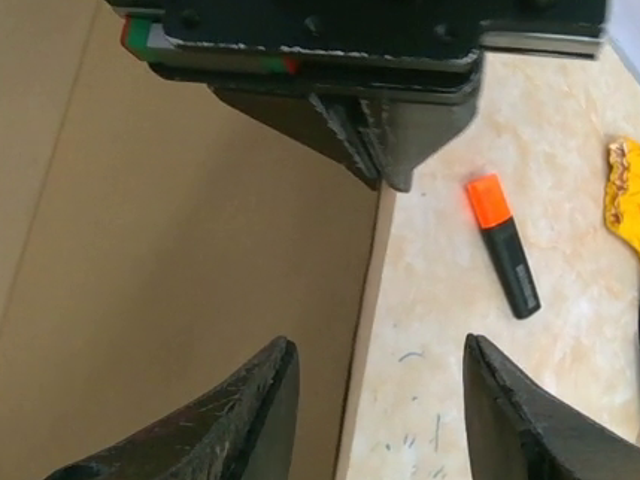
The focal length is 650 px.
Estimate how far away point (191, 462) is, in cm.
7.6
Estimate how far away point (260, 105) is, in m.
0.127
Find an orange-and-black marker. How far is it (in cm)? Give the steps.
Position in the image: (491, 209)
Endpoints: (479, 177), (530, 314)
Size in pixels = √((530 - 479)² + (314 - 177)²) = 146 px
Physical size ≈ 10.5 cm
Distance from the camera = focal length · physical size / size in pixels = 650 · 10.5 / 146 = 46.7 cm
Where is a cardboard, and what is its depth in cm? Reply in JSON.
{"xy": [51, 237], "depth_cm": 30.5}
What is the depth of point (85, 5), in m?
0.326
